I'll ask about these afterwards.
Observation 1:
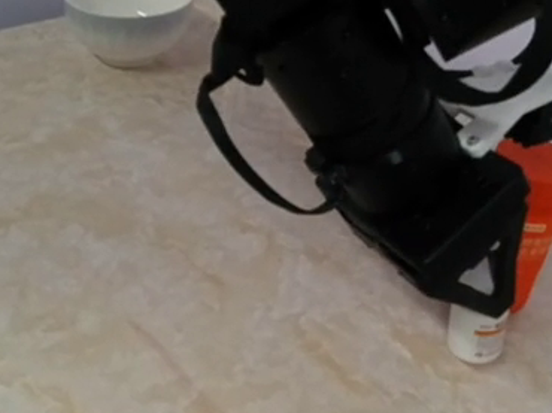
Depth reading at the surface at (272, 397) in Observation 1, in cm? ~40.9 cm
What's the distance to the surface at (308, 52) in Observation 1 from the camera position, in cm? ~28.4 cm
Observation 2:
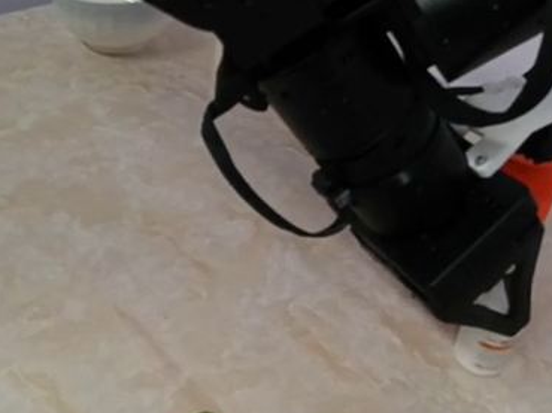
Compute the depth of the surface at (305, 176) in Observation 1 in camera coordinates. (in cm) ~58.1 cm
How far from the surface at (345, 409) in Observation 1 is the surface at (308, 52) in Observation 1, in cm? ~21.1 cm
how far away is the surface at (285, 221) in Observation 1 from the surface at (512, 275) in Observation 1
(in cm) ~19.7 cm
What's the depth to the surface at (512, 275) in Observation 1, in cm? ~37.6 cm
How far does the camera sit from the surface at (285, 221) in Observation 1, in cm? ~53.5 cm
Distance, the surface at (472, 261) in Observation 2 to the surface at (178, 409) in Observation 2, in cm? ~17.1 cm
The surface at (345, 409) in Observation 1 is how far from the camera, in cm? ~40.7 cm
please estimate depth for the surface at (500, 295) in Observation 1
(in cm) ~38.4 cm
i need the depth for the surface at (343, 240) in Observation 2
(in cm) ~51.0 cm
